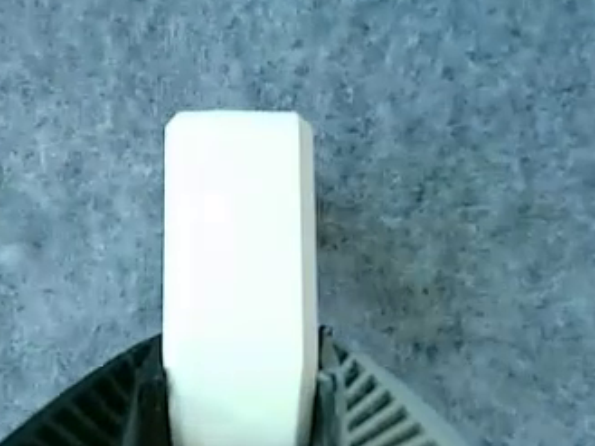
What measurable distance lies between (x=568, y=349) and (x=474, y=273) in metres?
0.021

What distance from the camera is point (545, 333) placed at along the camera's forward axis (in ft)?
0.471

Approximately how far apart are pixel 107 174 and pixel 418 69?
0.190 feet

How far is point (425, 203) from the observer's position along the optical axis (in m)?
0.142

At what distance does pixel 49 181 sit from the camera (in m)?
0.150

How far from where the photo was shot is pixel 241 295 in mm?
116

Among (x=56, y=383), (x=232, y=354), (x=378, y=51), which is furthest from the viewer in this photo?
(x=56, y=383)

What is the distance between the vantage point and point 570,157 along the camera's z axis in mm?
137

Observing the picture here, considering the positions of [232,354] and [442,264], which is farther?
[442,264]

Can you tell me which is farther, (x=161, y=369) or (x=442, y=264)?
(x=442, y=264)

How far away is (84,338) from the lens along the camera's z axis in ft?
0.515

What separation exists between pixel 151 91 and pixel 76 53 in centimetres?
1.5

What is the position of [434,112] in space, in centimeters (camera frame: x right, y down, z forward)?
(2.3, -1.8, 13.8)

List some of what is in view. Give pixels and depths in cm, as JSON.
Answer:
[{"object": "white corded block", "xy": [237, 278], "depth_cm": 11.6}]

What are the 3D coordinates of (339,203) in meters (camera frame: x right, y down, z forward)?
(0.007, -0.003, 0.144)

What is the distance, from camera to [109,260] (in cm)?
15.2

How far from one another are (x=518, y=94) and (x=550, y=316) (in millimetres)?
38

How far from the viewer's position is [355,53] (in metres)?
0.138
